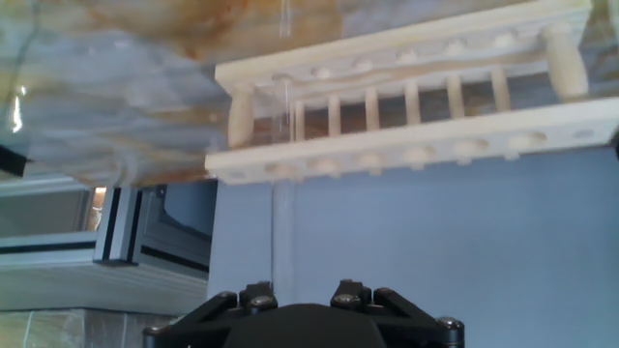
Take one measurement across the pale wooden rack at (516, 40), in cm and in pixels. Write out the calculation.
True span ≈ 22.3 cm
Edge pixels: (228, 130), (584, 70)
Apparent span = √((584 - 228)² + (130 - 70)²) = 361 px
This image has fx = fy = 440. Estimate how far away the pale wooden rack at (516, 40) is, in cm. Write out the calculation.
Depth = focal length × true span / apparent span = 440 × 22.3 / 361 = 27.2 cm
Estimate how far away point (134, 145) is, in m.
0.45
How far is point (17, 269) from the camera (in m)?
0.72
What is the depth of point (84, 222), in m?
0.66
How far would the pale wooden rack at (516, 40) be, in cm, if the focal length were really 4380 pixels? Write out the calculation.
Depth = focal length × true span / apparent span = 4380 × 22.3 / 361 = 270.6 cm
